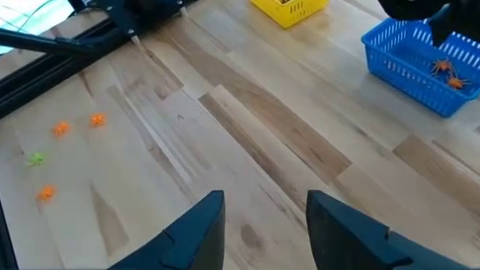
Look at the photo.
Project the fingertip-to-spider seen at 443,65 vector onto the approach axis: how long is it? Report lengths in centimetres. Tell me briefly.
About 34.9 centimetres along the axis.
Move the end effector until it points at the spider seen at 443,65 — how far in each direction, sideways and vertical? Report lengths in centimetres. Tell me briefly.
26.5 centimetres to the right and 0.9 centimetres up.
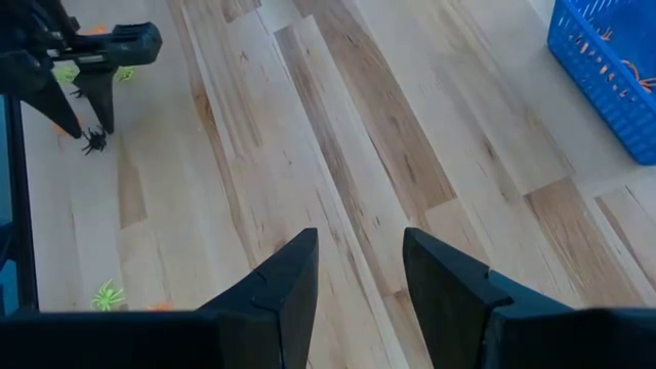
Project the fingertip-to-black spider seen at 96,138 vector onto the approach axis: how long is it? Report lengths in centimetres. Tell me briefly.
About 25.9 centimetres along the axis.
